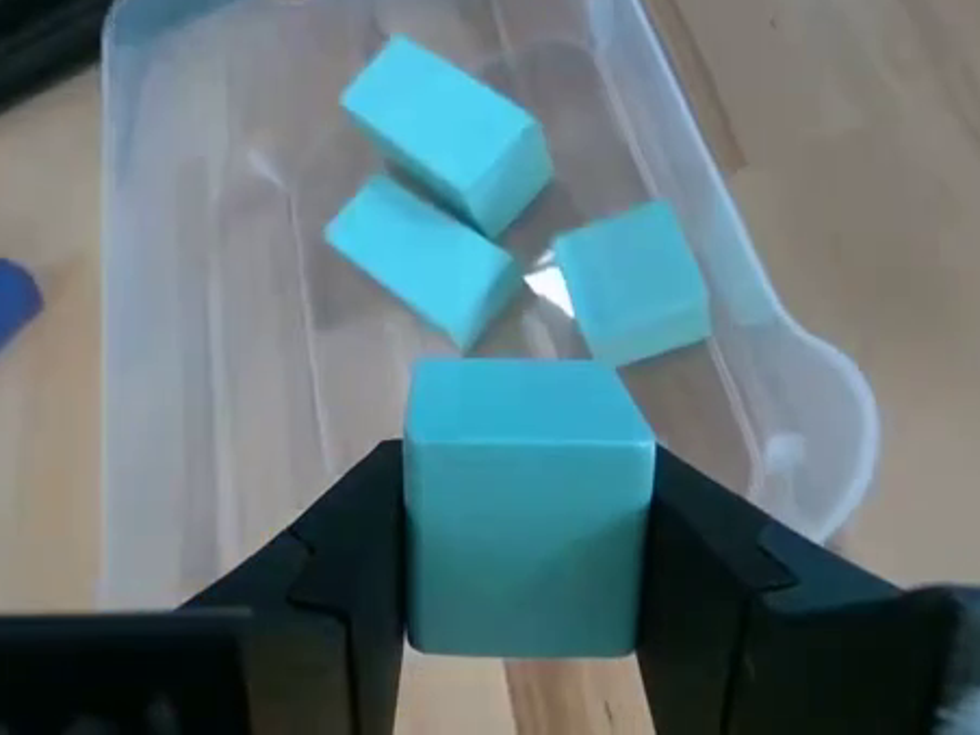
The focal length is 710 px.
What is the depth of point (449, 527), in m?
0.082
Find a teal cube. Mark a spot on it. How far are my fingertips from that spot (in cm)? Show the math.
Where the fingertips would meet: pixel (506, 467), depth ~ 10.9 cm
Teal cube: pixel (527, 432), depth ~ 8.1 cm
Forward = object depth - fingertip depth = 8.1 - 10.9 = -2.8 cm
Right of the fingertips ~ 0.0 cm
Down from the fingertips ~ -0.9 cm
Total distance = sqrt(forward**2 + right**2 + down**2) = sqrt((-2.8)**2 + 0.0**2 + (-0.9)**2) = 2.9 cm
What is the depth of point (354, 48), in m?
0.279
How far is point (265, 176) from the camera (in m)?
0.273
